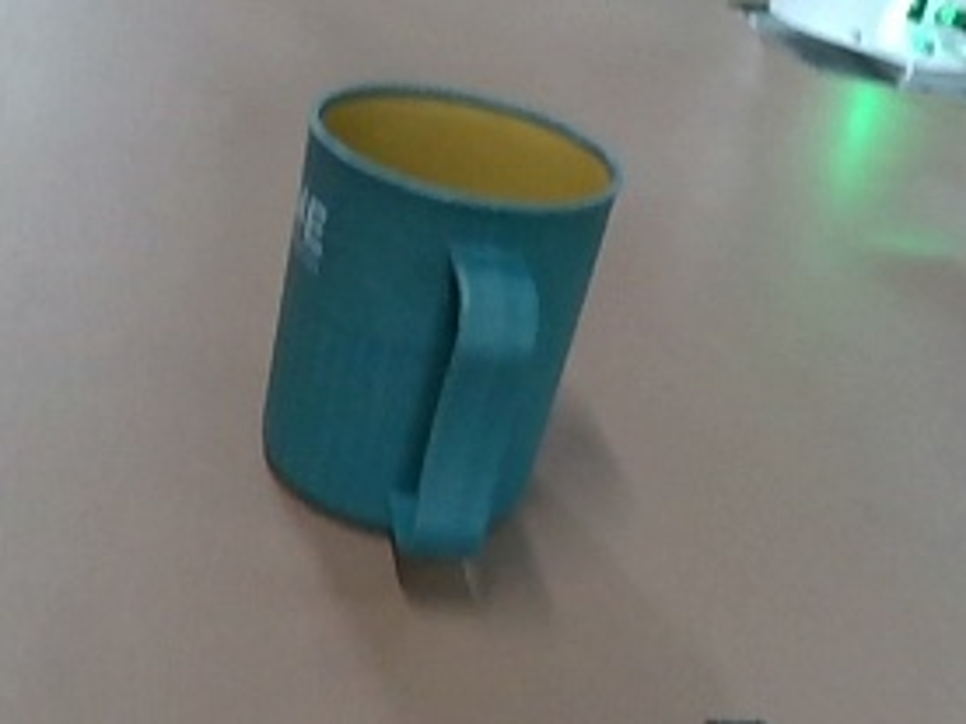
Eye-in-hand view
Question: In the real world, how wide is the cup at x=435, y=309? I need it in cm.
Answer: 7.2 cm

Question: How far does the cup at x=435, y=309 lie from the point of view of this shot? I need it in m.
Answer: 0.312 m

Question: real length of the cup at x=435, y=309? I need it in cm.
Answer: 12.2 cm

